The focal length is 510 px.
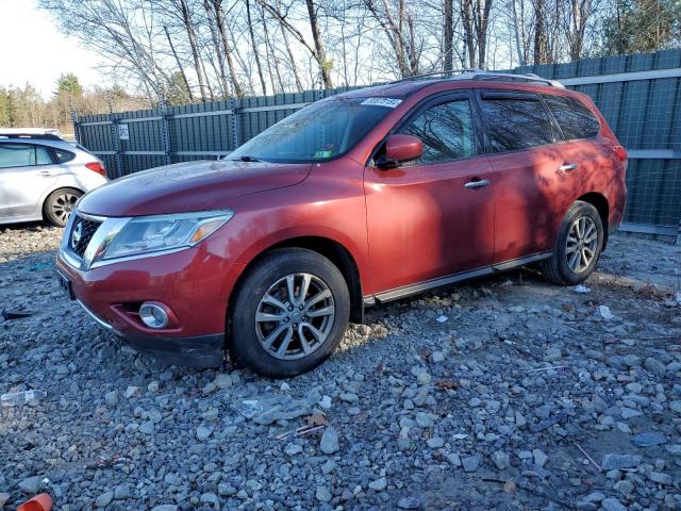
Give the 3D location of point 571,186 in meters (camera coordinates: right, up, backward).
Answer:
(2.00, 0.59, -4.44)

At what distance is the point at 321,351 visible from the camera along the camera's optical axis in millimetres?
3225

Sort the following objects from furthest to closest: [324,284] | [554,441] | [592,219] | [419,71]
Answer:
[419,71] > [592,219] > [324,284] > [554,441]

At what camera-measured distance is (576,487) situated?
2.19 meters

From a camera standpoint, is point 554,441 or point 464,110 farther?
point 464,110

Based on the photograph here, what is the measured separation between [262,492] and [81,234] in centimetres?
195

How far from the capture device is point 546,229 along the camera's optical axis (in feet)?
14.4

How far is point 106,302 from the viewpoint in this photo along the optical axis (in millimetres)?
2834

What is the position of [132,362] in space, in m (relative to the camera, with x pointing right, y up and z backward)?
(-1.38, -0.71, -3.41)

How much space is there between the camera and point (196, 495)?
2.23 m

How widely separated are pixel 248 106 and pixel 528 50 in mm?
8207

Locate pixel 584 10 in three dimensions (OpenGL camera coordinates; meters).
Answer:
(6.43, 6.46, -13.52)

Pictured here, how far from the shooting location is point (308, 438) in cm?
261

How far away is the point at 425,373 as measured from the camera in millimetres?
3160

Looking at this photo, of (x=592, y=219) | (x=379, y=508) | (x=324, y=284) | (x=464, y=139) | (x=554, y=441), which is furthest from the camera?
(x=592, y=219)

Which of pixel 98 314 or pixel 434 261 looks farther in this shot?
pixel 434 261

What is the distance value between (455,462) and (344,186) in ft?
5.55

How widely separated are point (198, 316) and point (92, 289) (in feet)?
2.06

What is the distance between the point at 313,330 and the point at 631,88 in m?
6.18

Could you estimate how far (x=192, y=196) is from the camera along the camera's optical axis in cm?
286

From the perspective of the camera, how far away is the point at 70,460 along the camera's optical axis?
2.47 m

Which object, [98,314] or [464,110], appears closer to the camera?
[98,314]

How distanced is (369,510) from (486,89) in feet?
10.7
